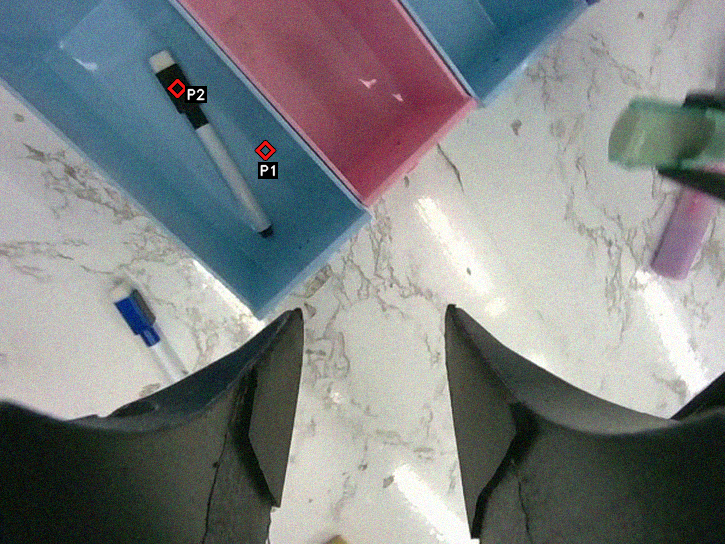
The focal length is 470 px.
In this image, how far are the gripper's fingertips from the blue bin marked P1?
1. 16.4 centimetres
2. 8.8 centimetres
1. 16.4 centimetres

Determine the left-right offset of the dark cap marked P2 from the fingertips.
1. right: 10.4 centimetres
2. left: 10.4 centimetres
2. left: 10.4 centimetres

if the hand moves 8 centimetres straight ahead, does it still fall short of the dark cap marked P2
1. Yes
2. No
1. Yes

